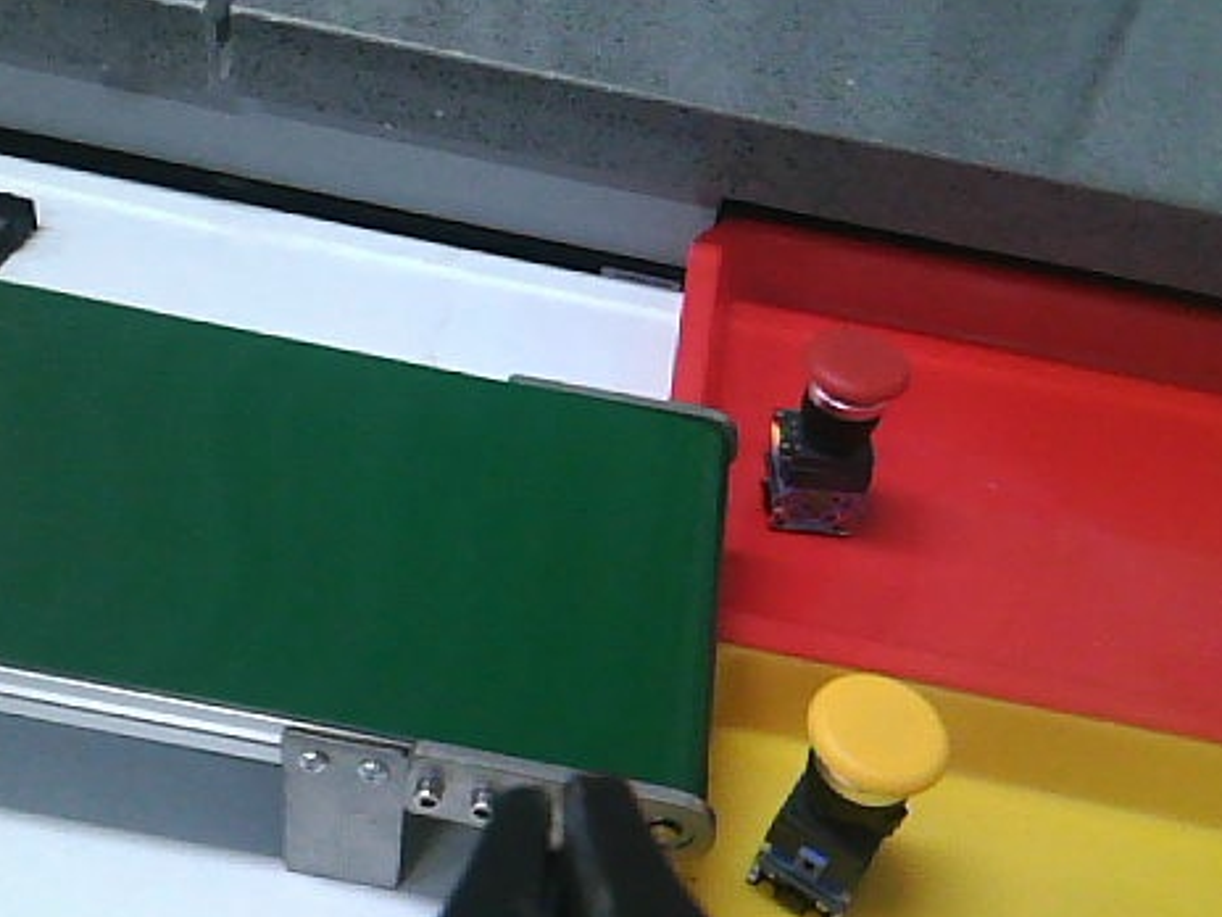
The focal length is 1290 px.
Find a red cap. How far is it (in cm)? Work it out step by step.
Location: (857, 364)
Opposite edges: (809, 371), (909, 371)
Span in the image = 909 - 809 = 100 px
True span ≈ 3.6 cm
Distance = focal length * true span / span in the image = 1290 * 3.6 / 100 = 46.4 cm
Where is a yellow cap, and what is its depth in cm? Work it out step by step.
Location: (873, 731)
Opposite edges: (809, 739), (946, 739)
Span in the image = 946 - 809 = 137 px
True span ≈ 3.6 cm
Distance = focal length * true span / span in the image = 1290 * 3.6 / 137 = 33.9 cm
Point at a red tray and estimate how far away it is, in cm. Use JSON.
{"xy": [1141, 496], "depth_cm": 54.4}
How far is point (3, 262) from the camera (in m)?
0.562
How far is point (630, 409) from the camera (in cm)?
43.3
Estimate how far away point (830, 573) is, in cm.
48.9
